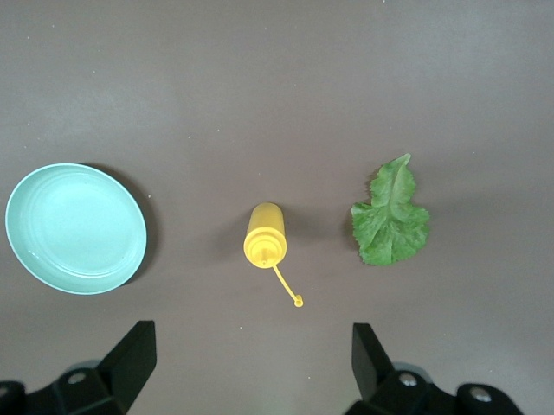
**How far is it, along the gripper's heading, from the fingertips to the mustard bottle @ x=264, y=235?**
Approximately 19.7 centimetres.

